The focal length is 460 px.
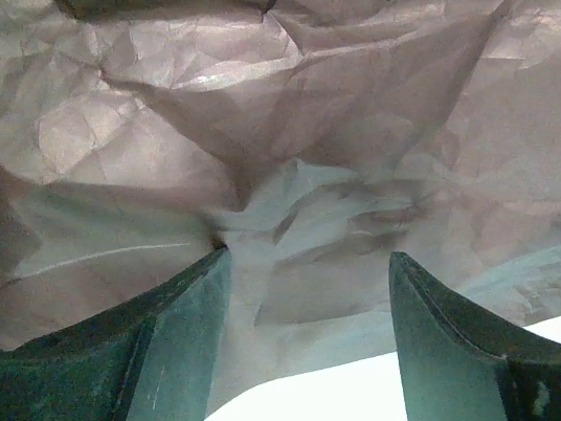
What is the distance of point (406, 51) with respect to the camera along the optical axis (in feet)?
0.422

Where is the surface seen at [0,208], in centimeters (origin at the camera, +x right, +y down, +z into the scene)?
(-7.5, -0.1, 12.9)

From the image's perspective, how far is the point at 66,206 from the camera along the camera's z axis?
0.132 meters

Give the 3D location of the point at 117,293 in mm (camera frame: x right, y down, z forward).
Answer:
(-52, 27, 152)

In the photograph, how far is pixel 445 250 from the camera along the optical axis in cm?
16.6

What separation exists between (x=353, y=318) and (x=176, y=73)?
0.357 ft

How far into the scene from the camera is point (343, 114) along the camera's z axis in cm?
13.2

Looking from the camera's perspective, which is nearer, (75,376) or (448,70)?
(75,376)

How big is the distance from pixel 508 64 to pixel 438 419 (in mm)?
109

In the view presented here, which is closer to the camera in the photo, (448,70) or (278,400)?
(448,70)

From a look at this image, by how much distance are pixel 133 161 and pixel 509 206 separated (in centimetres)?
13.0

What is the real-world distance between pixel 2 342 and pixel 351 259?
11.7 cm

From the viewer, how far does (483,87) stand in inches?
5.44

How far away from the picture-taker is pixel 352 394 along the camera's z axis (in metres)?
0.204

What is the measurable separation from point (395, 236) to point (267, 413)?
0.099 m

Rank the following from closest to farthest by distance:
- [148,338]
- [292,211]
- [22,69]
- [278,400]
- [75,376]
[75,376]
[148,338]
[22,69]
[292,211]
[278,400]

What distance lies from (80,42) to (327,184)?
77mm

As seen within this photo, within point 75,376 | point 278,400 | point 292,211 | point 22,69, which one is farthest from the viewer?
point 278,400

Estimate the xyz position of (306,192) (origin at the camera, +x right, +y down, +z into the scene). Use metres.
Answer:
(0.008, -0.006, 0.144)

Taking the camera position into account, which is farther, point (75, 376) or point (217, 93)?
point (217, 93)

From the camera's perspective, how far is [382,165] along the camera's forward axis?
0.467ft

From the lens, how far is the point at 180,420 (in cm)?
10.3

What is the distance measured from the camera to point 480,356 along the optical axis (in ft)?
0.204
